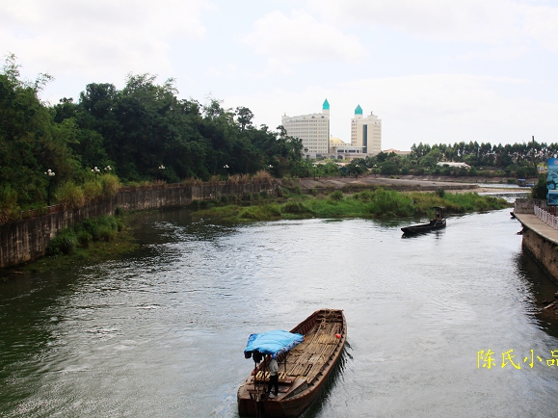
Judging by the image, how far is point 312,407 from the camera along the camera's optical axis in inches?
654

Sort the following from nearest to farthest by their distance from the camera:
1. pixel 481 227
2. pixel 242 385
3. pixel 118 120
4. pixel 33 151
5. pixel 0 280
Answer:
pixel 242 385
pixel 0 280
pixel 33 151
pixel 481 227
pixel 118 120

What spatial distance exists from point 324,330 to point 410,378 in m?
4.13

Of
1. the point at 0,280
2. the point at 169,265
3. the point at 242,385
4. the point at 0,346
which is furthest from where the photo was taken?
the point at 169,265

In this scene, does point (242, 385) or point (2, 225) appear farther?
point (2, 225)

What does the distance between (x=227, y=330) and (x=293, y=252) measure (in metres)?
19.3

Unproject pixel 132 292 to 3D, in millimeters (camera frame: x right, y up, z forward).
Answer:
(-7996, -4559, 29816)

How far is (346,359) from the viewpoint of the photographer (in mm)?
20403

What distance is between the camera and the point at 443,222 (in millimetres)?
58059

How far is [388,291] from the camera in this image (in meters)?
30.7

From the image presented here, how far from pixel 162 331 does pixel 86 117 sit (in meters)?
58.9

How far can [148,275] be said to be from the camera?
33.8 meters

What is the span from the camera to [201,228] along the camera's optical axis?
5658 cm

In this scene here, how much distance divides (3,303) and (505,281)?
28.0 meters

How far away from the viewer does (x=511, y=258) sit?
40.3 meters

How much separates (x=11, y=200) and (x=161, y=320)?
1486cm

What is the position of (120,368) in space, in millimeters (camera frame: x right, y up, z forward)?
(-5694, -5755, 19675)

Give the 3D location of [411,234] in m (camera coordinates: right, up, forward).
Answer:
(12.91, -2.50, 52.41)

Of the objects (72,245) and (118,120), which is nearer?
(72,245)

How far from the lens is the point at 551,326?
23.5 m

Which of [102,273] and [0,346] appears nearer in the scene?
[0,346]

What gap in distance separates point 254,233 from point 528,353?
35.0m

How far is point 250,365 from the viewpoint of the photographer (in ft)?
65.5
